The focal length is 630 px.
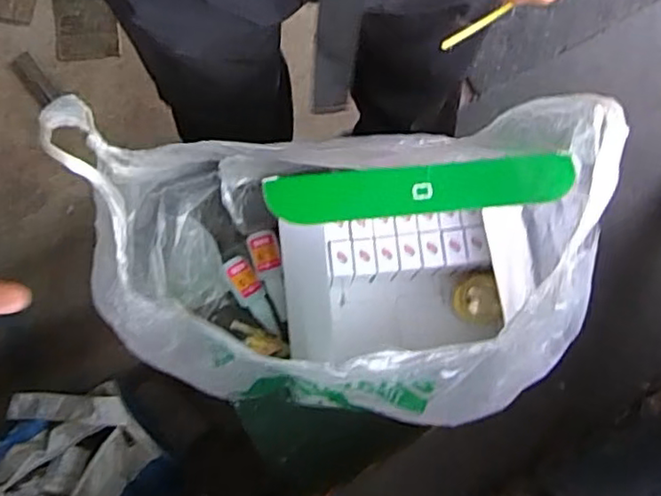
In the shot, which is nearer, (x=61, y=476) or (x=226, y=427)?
(x=61, y=476)

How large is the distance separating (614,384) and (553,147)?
689 mm

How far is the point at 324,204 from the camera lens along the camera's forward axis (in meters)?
0.458

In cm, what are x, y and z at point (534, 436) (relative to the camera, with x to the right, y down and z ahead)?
(32.3, 29.9, 100.3)

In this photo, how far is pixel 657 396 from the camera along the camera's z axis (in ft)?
3.248

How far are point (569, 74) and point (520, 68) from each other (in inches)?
3.40

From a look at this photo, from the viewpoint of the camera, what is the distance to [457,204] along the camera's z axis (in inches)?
17.98

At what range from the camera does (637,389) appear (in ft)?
3.305

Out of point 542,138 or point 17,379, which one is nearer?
point 542,138

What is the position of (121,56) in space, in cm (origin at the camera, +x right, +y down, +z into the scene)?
(-37.2, -34.0, 112.5)

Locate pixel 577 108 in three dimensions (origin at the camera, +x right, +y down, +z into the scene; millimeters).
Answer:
(164, -93, 420)

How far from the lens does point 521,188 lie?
459 mm

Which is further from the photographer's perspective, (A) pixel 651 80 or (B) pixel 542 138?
(A) pixel 651 80

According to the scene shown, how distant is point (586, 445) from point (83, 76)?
103.0cm

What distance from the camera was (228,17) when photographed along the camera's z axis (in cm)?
53.0

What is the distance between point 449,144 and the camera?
1.640 feet

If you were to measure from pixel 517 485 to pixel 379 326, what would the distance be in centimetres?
40.0

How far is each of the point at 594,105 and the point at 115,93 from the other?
91.5cm

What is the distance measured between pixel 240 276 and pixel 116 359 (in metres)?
0.443

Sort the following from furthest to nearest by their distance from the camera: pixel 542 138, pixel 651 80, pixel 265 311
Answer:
pixel 651 80, pixel 265 311, pixel 542 138

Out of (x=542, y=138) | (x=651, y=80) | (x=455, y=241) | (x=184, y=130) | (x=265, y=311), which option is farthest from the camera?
(x=651, y=80)

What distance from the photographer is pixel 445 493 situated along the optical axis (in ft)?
3.133

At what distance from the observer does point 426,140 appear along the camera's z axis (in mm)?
631
